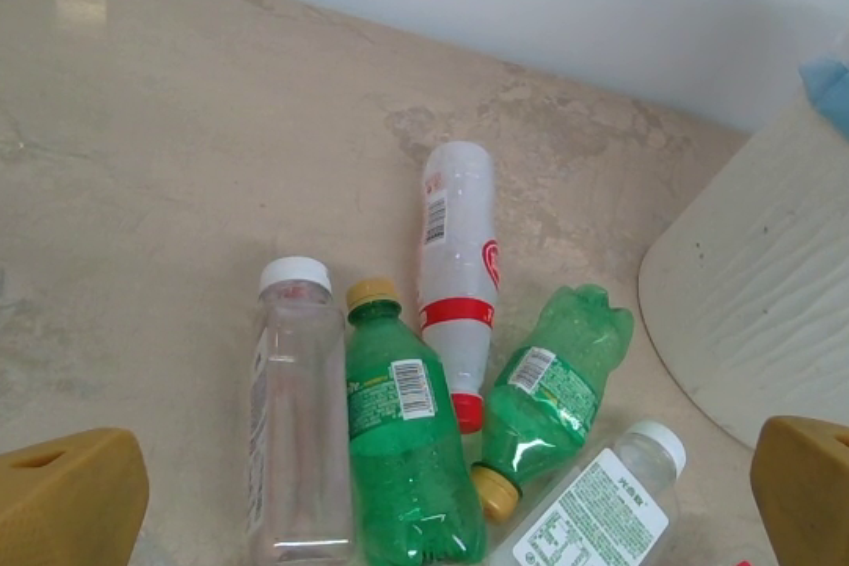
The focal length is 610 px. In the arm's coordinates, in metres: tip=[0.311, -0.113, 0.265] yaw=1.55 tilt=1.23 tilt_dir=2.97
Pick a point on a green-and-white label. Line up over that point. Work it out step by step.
Green-and-white label: pixel (587, 521)
Going straight down, the gripper lands: below the image
Error right in the image: about 0.173 m
Error up in the image: about 0.068 m
Image right, in the arm's axes = (cos(yaw), sin(yaw)) = (cos(1.55), sin(1.55)) = (0.021, 1.000)
Image up, in the arm's axes = (-sin(yaw), cos(yaw)) = (-1.000, 0.021)
Move = error right * image right + error up * image up = 0.173 * (0.021, 1.000) + 0.068 * (-1.000, 0.021) = (-0.064, 0.174) m
New position = tip + move = (0.311, -0.113) + (-0.064, 0.174) = (0.247, 0.061) m
Length of the move = sqrt((-0.064)^2 + 0.174^2) = 0.185 m
Lined up before moving (within 0.02 m)? 0.185 >= 0.02, so no
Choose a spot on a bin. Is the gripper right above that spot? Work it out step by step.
Bin: pixel (788, 279)
Going straight down, the gripper lands: below the image
Error right in the image: about 0.263 m
Error up in the image: about 0.184 m
Image right, in the arm's axes = (cos(yaw), sin(yaw)) = (cos(1.55), sin(1.55)) = (0.021, 1.000)
Image up, in the arm's axes = (-sin(yaw), cos(yaw)) = (-1.000, 0.021)
Move = error right * image right + error up * image up = 0.263 * (0.021, 1.000) + 0.184 * (-1.000, 0.021) = (-0.178, 0.267) m
New position = tip + move = (0.311, -0.113) + (-0.178, 0.267) = (0.133, 0.154) m
Length of the move = sqrt((-0.178)^2 + 0.267^2) = 0.321 m
Lined up (within 0.02 m)? 0.321 >= 0.02, so no
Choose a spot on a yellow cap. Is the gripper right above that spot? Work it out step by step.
Yellow cap: pixel (495, 491)
Going straight down, the gripper lands: below the image
Error right in the image: about 0.121 m
Error up in the image: about 0.079 m
Image right, in the arm's axes = (cos(yaw), sin(yaw)) = (cos(1.55), sin(1.55)) = (0.021, 1.000)
Image up, in the arm's axes = (-sin(yaw), cos(yaw)) = (-1.000, 0.021)
Move = error right * image right + error up * image up = 0.121 * (0.021, 1.000) + 0.079 * (-1.000, 0.021) = (-0.076, 0.123) m
New position = tip + move = (0.311, -0.113) + (-0.076, 0.123) = (0.235, 0.010) m
Length of the move = sqrt((-0.076)^2 + 0.123^2) = 0.145 m
Lined up (within 0.02 m)? 0.145 >= 0.02, so no
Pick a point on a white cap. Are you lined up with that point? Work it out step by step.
White cap: pixel (295, 273)
Going straight down, the gripper lands: below the image
Error right in the image: about -0.007 m
Error up in the image: about 0.172 m
Image right, in the arm's axes = (cos(yaw), sin(yaw)) = (cos(1.55), sin(1.55)) = (0.021, 1.000)
Image up, in the arm's axes = (-sin(yaw), cos(yaw)) = (-1.000, 0.021)
Move = error right * image right + error up * image up = -0.007 * (0.021, 1.000) + 0.172 * (-1.000, 0.021) = (-0.172, -0.003) m
New position = tip + move = (0.311, -0.113) + (-0.172, -0.003) = (0.139, -0.116) m
Length of the move = sqrt((-0.172)^2 + (-0.003)^2) = 0.172 m
Lined up (within 0.02 m)? 0.172 >= 0.02, so no
